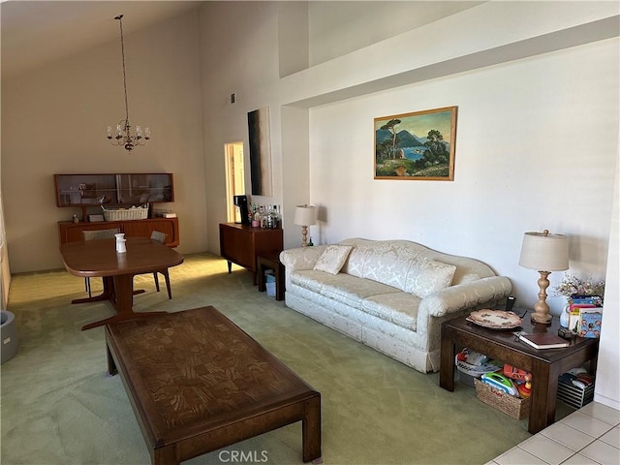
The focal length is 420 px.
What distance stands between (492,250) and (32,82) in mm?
6578

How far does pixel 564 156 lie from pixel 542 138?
0.22 meters

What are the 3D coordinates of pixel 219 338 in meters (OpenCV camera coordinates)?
(-0.60, 0.70, 2.79)

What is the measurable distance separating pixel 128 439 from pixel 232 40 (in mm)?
5690

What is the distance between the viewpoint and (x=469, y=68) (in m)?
3.52

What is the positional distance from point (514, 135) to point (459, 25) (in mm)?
952

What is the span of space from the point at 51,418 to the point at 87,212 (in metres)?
4.78

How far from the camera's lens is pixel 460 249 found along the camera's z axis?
389 cm

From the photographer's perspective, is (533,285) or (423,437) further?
(533,285)

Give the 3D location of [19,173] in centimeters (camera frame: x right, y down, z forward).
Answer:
(-426, -86, 620)

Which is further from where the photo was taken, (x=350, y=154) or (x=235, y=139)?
(x=235, y=139)

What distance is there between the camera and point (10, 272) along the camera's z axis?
623 cm

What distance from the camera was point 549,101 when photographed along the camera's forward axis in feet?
10.3

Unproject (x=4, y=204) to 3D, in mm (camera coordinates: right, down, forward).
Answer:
(-4407, -398, 6094)

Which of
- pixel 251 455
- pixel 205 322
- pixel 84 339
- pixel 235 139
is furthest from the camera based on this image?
pixel 235 139

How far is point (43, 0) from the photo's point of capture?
3348 mm

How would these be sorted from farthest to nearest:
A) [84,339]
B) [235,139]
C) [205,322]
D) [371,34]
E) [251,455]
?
[235,139] → [371,34] → [84,339] → [205,322] → [251,455]

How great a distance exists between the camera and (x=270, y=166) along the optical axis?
571cm

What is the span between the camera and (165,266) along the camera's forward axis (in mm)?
3795

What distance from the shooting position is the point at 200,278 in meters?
5.98

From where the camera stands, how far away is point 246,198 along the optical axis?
632cm

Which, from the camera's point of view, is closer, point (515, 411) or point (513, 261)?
point (515, 411)

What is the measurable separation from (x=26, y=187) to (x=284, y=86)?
165 inches
